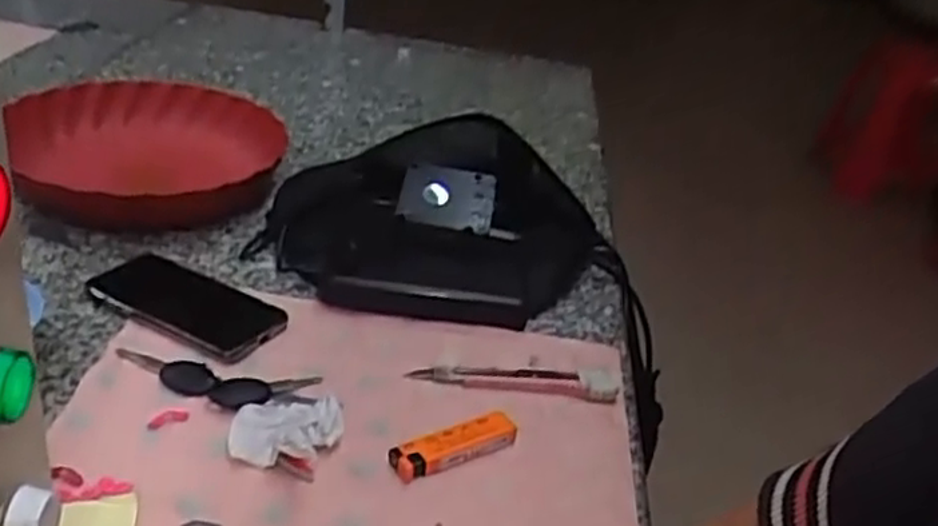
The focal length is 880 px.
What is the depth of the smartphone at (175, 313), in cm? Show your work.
Opposite edges: (104, 271), (266, 342)
Actual span parallel to the image plane: about 12.7 cm
Apparent span = sqrt((266 - 104)^2 + (342 - 271)^2) = 177 px
Distance from the camera = focal length * actual span / apparent span = 880 * 12.7 / 177 = 63.1 cm
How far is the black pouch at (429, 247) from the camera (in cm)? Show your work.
Opposite edges: (274, 198), (600, 239)
Actual span parallel to the image plane: about 27.7 cm
Apparent span = sqrt((600 - 274)^2 + (239 - 198)^2) = 329 px
Distance from the camera = focal length * actual span / apparent span = 880 * 27.7 / 329 = 74.1 cm
